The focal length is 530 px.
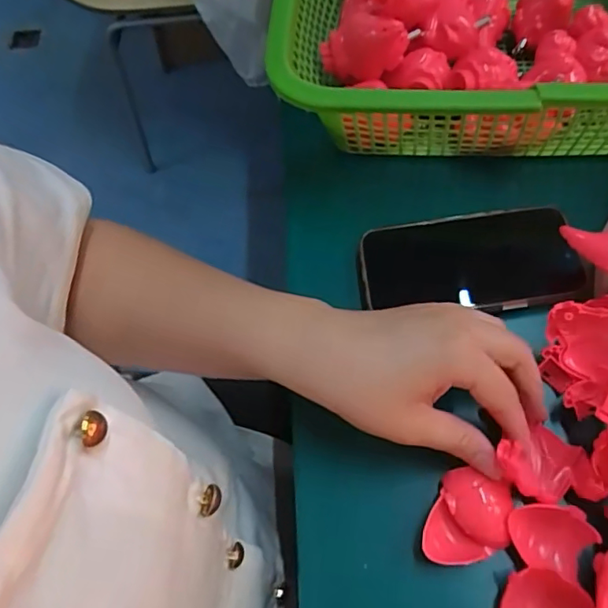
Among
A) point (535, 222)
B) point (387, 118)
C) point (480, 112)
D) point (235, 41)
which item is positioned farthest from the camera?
point (235, 41)

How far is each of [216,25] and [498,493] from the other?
1017mm

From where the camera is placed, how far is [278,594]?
354 millimetres

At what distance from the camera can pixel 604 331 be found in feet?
0.947

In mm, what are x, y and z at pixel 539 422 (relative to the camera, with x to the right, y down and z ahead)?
(139, 69, 294)

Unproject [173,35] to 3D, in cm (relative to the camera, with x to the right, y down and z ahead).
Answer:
(-32.7, -69.6, 141.2)

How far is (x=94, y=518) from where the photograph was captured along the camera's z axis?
19.6cm

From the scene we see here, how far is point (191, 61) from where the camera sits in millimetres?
1465

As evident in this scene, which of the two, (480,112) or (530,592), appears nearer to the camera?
(530,592)

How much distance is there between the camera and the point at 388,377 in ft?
0.833

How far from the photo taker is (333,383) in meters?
0.265

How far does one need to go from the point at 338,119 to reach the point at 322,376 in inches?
7.75

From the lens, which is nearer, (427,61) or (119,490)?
(119,490)

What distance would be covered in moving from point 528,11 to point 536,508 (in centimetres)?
38.3

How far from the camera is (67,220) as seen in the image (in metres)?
0.326

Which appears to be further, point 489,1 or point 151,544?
point 489,1

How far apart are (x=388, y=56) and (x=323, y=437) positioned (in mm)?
276

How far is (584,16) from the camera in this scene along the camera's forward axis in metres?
0.378

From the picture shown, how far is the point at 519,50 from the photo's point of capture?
41.5cm

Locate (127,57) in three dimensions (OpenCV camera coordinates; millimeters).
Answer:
(-465, -671, 1498)

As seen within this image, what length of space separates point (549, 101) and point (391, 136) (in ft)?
0.380

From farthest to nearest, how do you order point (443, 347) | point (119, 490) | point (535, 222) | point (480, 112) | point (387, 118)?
point (535, 222), point (387, 118), point (480, 112), point (443, 347), point (119, 490)

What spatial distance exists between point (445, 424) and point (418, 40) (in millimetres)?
294
